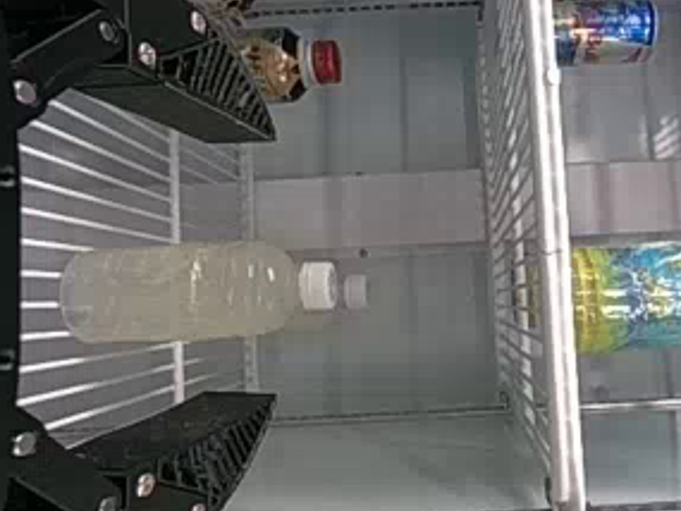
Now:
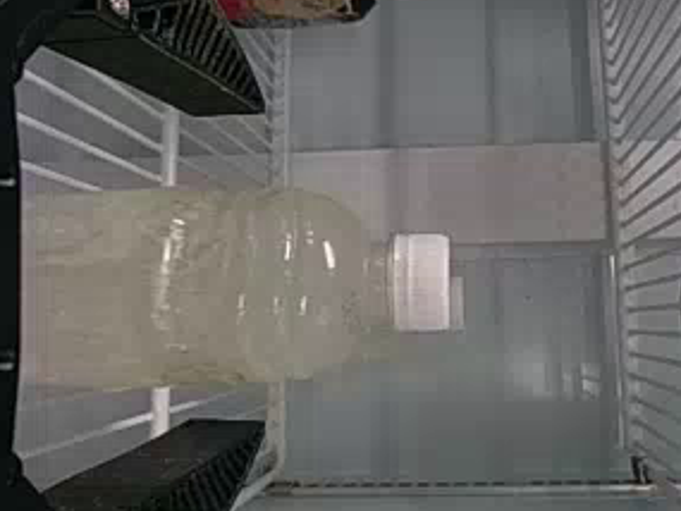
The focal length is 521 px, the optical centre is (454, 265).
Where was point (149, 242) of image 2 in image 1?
[183, 272]
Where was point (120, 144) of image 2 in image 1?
[126, 175]
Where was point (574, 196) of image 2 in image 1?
[462, 210]
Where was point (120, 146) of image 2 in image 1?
[126, 177]
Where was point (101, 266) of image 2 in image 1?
[163, 283]
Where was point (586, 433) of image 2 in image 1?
[474, 377]
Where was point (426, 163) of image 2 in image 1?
[355, 187]
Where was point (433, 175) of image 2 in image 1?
[360, 196]
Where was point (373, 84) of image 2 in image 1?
[316, 126]
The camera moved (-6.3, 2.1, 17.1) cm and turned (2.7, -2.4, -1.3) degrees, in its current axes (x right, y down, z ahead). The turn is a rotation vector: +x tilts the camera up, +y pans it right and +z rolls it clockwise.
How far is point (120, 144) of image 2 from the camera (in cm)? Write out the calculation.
Same point in image 1: (126, 175)
Lens distortion: small
Without the rotation = (126, 175) rotated by (-2.7, 2.4, 1.3) degrees = (160, 195)
Parallax in y = 195 - 144 = 51 px
Pixels from centre = 195 - 265 = -70 px
Depth = (focal length * move down - pixels from centre * move ahead) / parallax = (521 * 2.1 - (-70) * 17.1) / 51 = (1094.1 - (-1197)) / 51 = 2291.1 / 51 = 44.9 cm
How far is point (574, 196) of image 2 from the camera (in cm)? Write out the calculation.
Same point in image 1: (462, 210)
Lens distortion: small
Without the rotation = (462, 210) rotated by (-2.7, 2.4, 1.3) degrees = (485, 235)
Parallax in x = 485 - 574 = -89 px
Pixels from centre = 485 - 454 = 31 px
Depth = (focal length * move right - pixels from centre * move ahead) / parallax = (521 * (-6.3) - 31 * 17.1) / (-89) = (-3282.3 - 530.1) / (-89) = -3812.4 / (-89) = 42.8 cm
